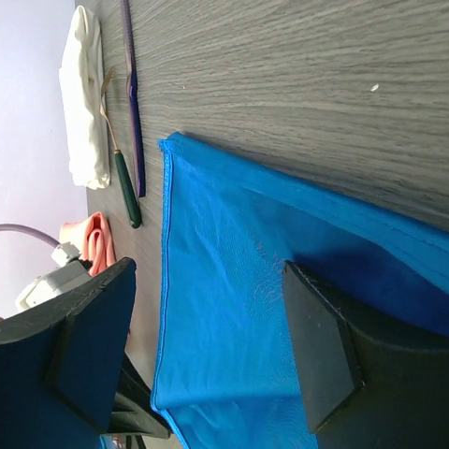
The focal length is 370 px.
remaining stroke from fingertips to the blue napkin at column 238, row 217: 4 cm
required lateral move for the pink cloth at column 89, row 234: Left
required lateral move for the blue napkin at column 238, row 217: Right
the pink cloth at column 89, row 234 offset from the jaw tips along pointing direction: 25 cm
